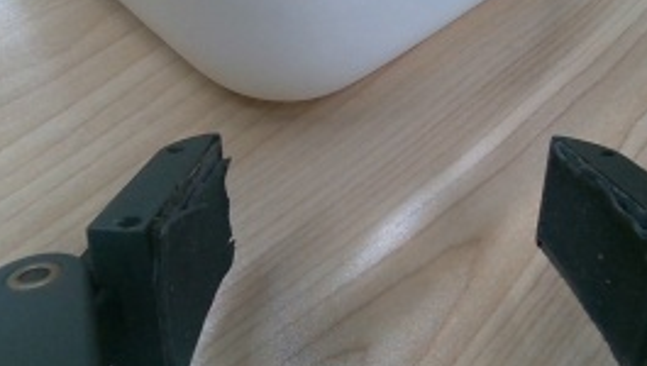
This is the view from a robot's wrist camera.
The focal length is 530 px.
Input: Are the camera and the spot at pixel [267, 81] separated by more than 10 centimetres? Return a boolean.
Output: true
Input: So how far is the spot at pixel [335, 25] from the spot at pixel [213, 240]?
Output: 5.9 centimetres
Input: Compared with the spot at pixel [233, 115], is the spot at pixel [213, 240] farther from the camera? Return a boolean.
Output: false
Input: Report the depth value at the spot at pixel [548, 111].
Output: 15.6 centimetres
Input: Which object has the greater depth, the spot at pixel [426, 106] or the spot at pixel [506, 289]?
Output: the spot at pixel [426, 106]
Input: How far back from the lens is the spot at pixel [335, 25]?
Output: 12.3 centimetres
